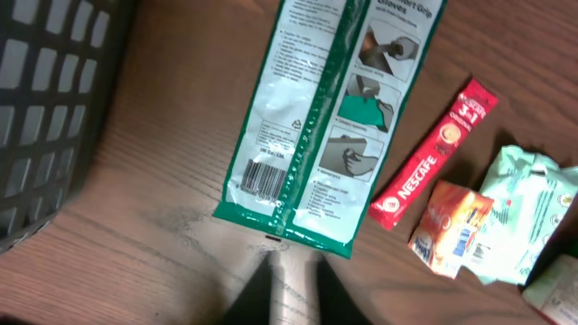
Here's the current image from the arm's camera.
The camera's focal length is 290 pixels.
Drag the green-and-white package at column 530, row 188 horizontally toward the nearest side edge of the frame. Which of its sides is at the back, right or left?
A) left B) right
Answer: A) left
Want the green-and-white package closer to the image centre? Push it from which side, right or left?
A) left B) right
Answer: B) right
Cropping slivers off the image's upper edge, which object is lost sooner, the green-and-white package or the green packet at column 348, row 46?
A) the green-and-white package B) the green packet
Answer: B) the green packet
If the photo is rotated 90 degrees clockwise, which ends up farther left: the green-and-white package or the green packet at column 348, row 46?
A) the green packet B) the green-and-white package
Answer: B) the green-and-white package
